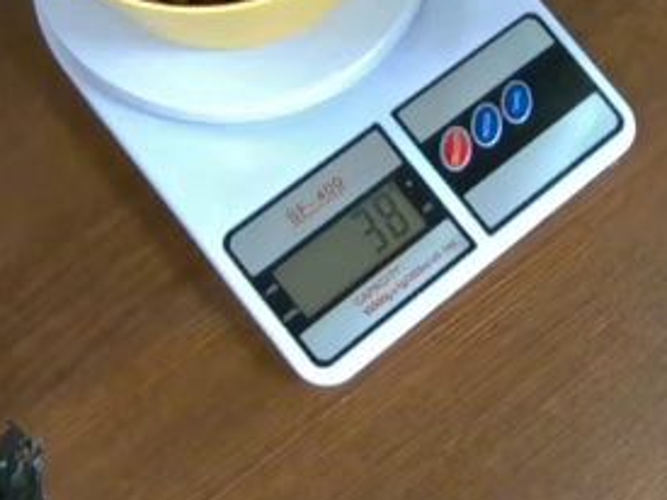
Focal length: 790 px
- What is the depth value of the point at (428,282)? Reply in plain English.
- From where the picture was taken, the point at (428,282) is about 26.8 cm away.
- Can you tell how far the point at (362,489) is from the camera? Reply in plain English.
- From the lens, the point at (362,489) is about 26.8 cm away.
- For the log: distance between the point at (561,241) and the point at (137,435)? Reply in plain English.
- The point at (561,241) and the point at (137,435) are 16.4 cm apart.
